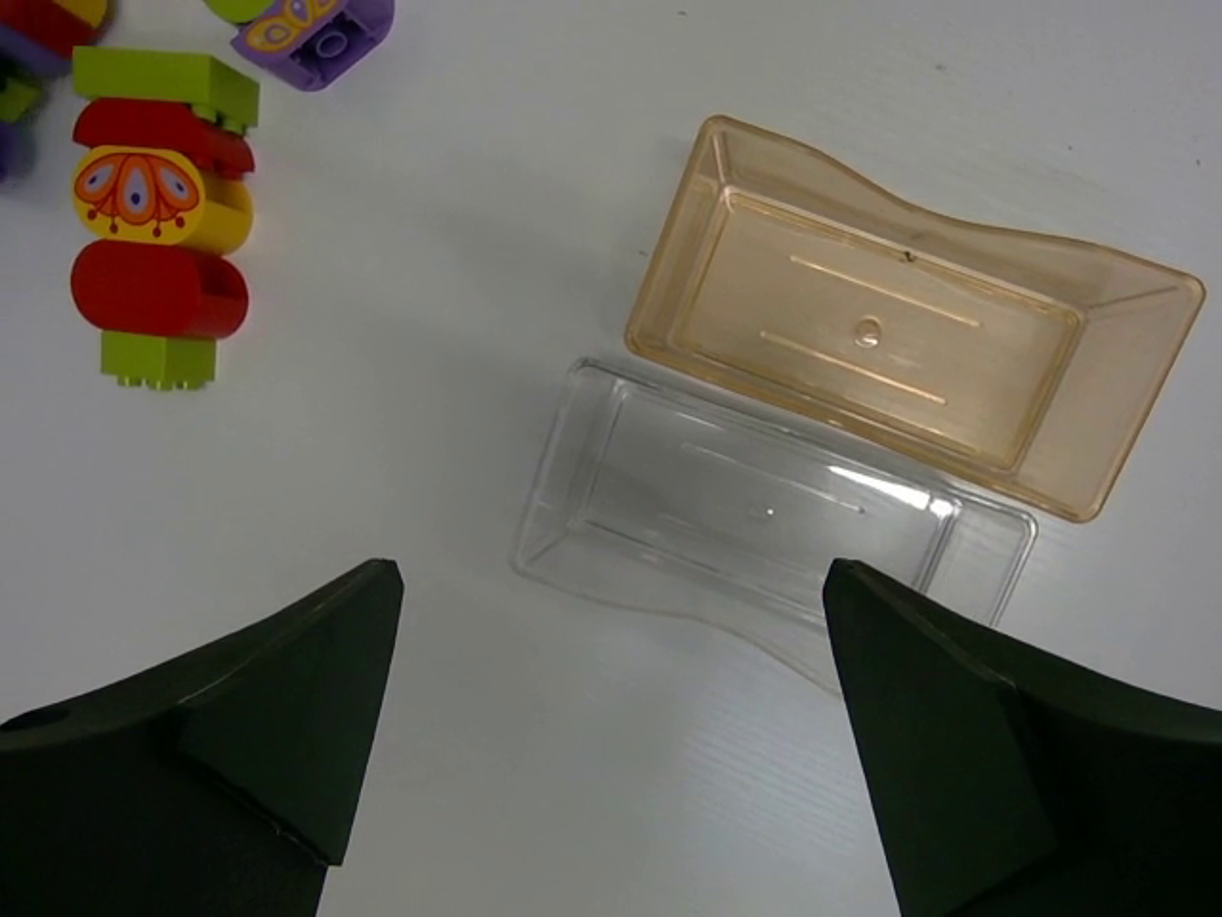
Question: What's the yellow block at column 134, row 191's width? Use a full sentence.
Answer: Side to side, the width of the yellow block at column 134, row 191 is about 0.038 metres.

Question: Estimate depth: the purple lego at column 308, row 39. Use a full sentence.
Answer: The purple lego at column 308, row 39 is at a depth of 0.292 metres.

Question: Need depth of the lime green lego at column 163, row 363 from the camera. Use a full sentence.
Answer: The lime green lego at column 163, row 363 has a depth from the camera of 0.318 metres.

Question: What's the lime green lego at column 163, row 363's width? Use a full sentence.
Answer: Measured across, the lime green lego at column 163, row 363 comes to 0.022 metres.

